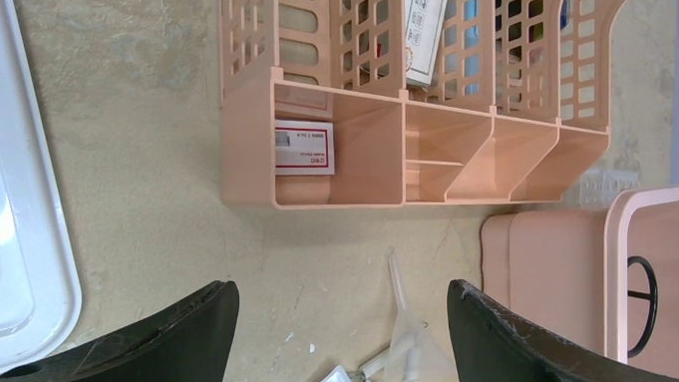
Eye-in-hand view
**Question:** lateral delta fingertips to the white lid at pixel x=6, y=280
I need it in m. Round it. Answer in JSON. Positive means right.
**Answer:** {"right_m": -0.17}

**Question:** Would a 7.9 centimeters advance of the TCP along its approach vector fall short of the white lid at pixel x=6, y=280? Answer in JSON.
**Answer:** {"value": false}

